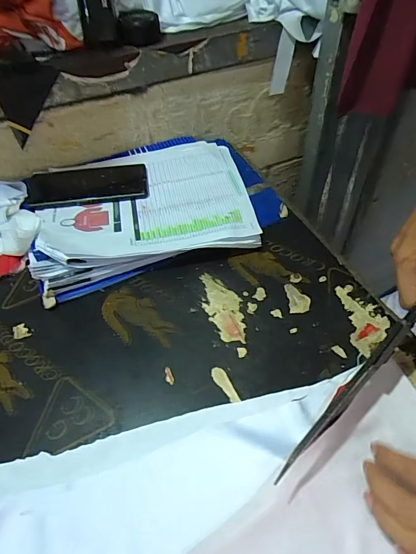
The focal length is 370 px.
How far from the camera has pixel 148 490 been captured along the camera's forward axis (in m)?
0.318

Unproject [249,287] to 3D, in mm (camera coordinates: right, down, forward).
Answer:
(51, 13, 453)

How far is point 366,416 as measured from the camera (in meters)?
0.346

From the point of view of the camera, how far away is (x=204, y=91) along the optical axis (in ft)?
1.940

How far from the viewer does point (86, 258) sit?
440mm

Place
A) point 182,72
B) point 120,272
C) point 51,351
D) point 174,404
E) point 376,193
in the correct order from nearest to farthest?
point 174,404
point 51,351
point 120,272
point 182,72
point 376,193

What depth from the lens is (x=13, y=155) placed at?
54.0 cm

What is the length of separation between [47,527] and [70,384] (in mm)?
124

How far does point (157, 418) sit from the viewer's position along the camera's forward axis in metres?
0.358

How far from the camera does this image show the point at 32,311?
44.5 cm

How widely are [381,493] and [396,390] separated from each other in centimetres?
11.4

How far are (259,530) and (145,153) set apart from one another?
1.703ft

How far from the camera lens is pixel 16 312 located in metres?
0.446

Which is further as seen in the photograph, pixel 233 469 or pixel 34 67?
pixel 34 67

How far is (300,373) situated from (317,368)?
0.063 feet

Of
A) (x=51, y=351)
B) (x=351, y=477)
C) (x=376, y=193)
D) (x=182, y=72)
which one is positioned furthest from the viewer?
(x=376, y=193)

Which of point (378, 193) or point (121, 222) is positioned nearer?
point (121, 222)

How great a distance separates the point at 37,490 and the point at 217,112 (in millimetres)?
582

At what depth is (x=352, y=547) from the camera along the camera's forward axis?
0.925 ft

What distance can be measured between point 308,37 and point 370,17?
0.127 meters

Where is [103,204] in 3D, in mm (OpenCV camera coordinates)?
(-145, -101, 513)

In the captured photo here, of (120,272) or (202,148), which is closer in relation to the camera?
(120,272)

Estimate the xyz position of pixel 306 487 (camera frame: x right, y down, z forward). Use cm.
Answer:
(8.1, 17.3, 30.3)
